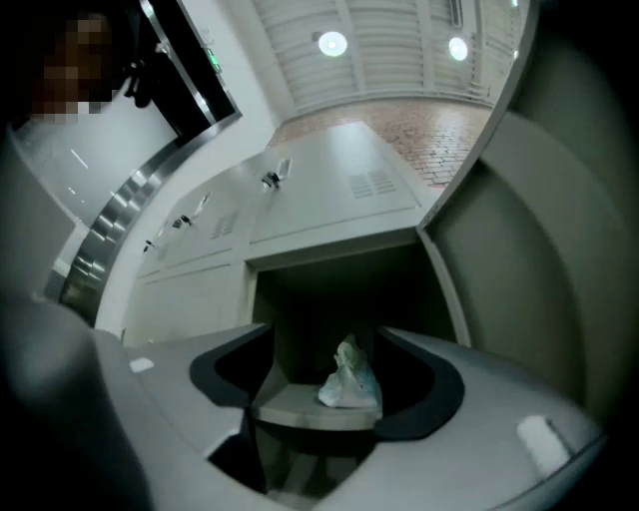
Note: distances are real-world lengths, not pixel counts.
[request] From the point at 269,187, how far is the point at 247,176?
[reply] 14.4 cm
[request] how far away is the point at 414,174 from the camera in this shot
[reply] 20.3 cm
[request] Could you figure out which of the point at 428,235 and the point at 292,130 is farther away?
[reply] The point at 292,130
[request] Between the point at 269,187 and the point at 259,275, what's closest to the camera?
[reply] The point at 259,275
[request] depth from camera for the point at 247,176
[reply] 37.1 cm
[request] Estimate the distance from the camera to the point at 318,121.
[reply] 193.4 cm
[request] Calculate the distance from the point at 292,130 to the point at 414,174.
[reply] 267.4 cm
